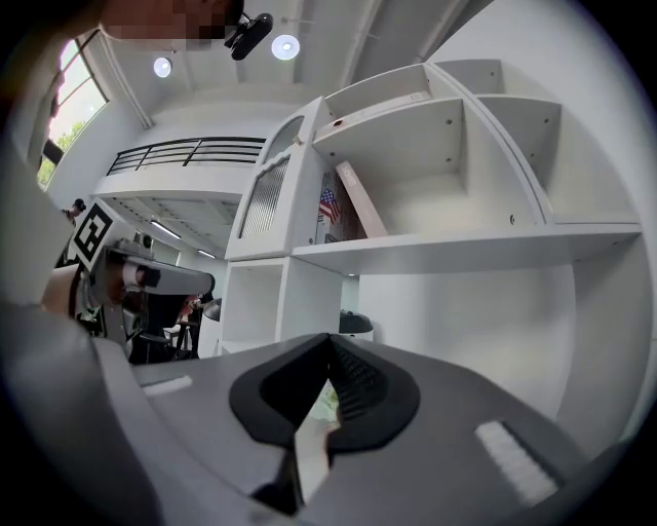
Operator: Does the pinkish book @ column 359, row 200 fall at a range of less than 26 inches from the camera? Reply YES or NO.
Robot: YES.
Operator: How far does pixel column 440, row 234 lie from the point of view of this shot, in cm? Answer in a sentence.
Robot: The range from the camera to pixel column 440, row 234 is 17.4 centimeters.
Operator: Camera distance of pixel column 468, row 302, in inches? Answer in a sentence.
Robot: The distance from the camera to pixel column 468, row 302 is 21.4 inches.
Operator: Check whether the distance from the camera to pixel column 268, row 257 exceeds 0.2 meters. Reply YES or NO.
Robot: YES.
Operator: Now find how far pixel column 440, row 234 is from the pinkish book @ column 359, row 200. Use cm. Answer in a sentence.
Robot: A string stretched from the pinkish book @ column 359, row 200 to pixel column 440, row 234 would measure 19.2 centimeters.
